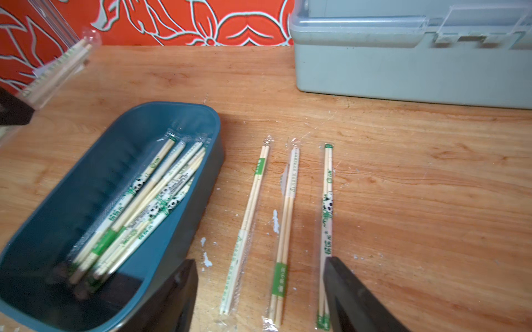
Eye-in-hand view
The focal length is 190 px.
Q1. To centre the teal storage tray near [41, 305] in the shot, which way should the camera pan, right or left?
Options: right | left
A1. left

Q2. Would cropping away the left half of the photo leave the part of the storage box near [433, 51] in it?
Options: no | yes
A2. yes

